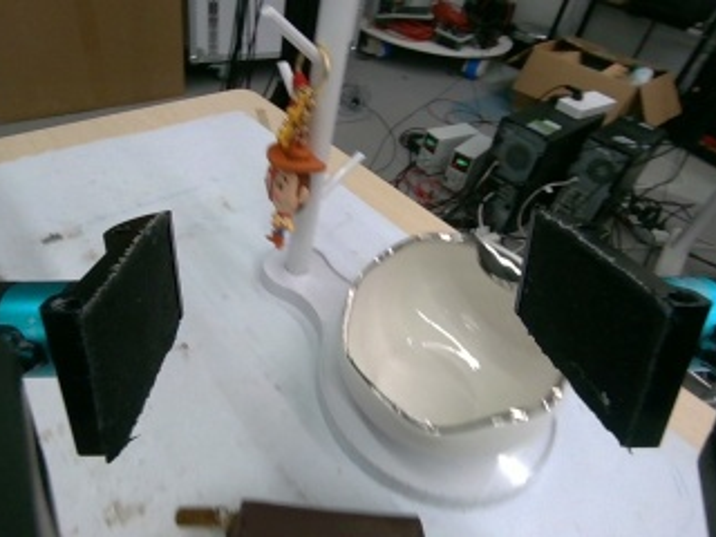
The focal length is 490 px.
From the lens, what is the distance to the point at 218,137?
1.843 feet

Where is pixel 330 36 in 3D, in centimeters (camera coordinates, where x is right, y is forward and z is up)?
(-1.7, 28.0, 13.4)

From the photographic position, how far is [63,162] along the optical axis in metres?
0.472

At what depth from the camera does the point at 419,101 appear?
2.461 meters

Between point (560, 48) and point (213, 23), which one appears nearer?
point (213, 23)

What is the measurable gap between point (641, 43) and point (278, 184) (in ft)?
10.985

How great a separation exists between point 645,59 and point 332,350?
3343 mm

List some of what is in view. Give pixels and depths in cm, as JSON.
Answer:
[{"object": "bowl", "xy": [441, 336], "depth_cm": 34.7}]

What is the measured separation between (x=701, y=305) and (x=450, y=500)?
0.250 meters

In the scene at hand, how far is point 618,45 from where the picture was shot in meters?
3.024

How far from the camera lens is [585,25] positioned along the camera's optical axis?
10.114ft

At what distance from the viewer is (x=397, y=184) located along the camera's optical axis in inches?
71.94

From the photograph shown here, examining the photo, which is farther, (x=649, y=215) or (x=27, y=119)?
(x=649, y=215)

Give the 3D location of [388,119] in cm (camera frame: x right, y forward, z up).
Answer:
(13.2, 226.0, 68.4)

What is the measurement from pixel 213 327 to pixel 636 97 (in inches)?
95.39

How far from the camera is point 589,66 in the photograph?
2.514 m

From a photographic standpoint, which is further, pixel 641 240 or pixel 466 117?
pixel 466 117

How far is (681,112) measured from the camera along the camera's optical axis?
8.465ft
